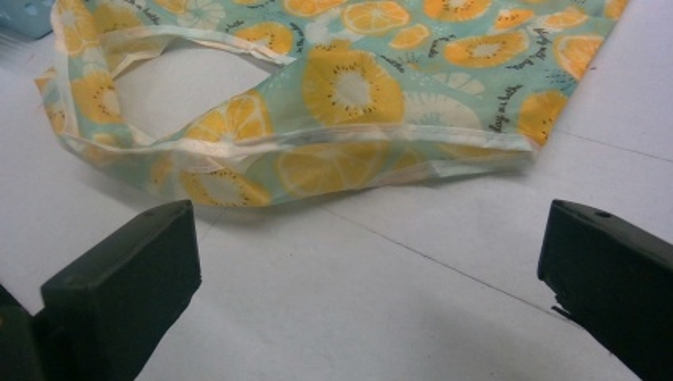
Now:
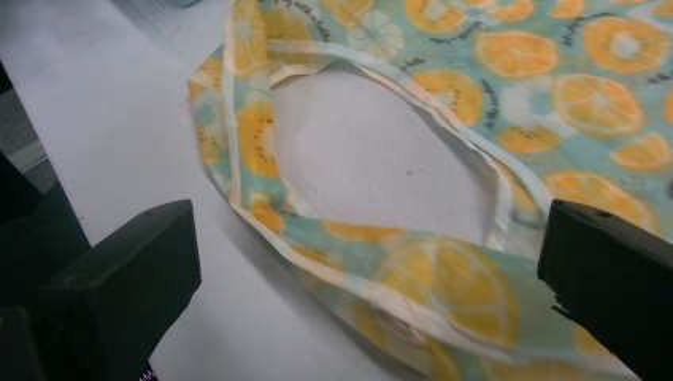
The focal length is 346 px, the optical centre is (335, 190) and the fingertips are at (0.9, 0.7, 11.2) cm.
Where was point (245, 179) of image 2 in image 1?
[84, 124]
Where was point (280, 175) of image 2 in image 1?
[126, 124]
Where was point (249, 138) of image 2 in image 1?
[88, 98]
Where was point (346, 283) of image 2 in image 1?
[158, 148]
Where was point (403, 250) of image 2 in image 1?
[203, 116]
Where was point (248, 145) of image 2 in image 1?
[87, 103]
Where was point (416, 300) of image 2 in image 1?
[211, 141]
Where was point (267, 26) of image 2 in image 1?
[95, 16]
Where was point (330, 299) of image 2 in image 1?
[168, 186]
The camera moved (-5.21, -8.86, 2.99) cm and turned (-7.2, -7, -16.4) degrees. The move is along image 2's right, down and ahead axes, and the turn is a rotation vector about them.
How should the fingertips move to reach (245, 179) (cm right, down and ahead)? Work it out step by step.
Match in image 1: (84, 124)
Lens distortion: small
Corrected for the turn = (84, 124) rotated by (7.2, 7, 16.4) degrees = (167, 23)
Parallax in y = 23 - 179 = -156 px
Pixels from centre = 23 - 190 = -167 px
Depth = (focal length * move down - pixels from centre * move ahead) / parallax = (346 * (-8.86) - (-167) * 2.99) / (-156) = (-3065.56 - (-499.33)) / (-156) = -2566.23 / (-156) = 16.5 cm
Right of the camera = (x - centre x) * depth / focal length = (245 - 335) * 16.5 / 346 = -4.3 cm
Down from the camera = (y - centre y) * depth / focal length = (179 - 190) * 16.5 / 346 = -0.5 cm
Offset = (right, down, depth) - fingertips = (-4.3, -0.5, 16.5) - (0.9, 0.7, 11.2) = (-5.2, -1.2, 5.3) cm
Between the fingers? no
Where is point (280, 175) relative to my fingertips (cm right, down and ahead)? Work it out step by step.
Match in image 1: (126, 124)
Lens distortion: small
Corrected for the turn = (126, 124) rotated by (7.2, 7, 16.4) degrees = (204, 33)
Parallax in y = 33 - 175 = -142 px
Pixels from centre = 33 - 190 = -157 px
Depth = (focal length * move down - pixels from centre * move ahead) / parallax = (346 * (-8.86) - (-157) * 2.99) / (-142) = (-3065.56 - (-469.43)) / (-142) = -2596.13 / (-142) = 18.3 cm
Right of the camera = (x - centre x) * depth / focal length = (280 - 335) * 18.3 / 346 = -2.9 cm
Down from the camera = (y - centre y) * depth / focal length = (175 - 190) * 18.3 / 346 = -0.8 cm
Offset = (right, down, depth) - fingertips = (-2.9, -0.8, 18.3) - (0.9, 0.7, 11.2) = (-3.8, -1.5, 7.1) cm
Between the fingers? no
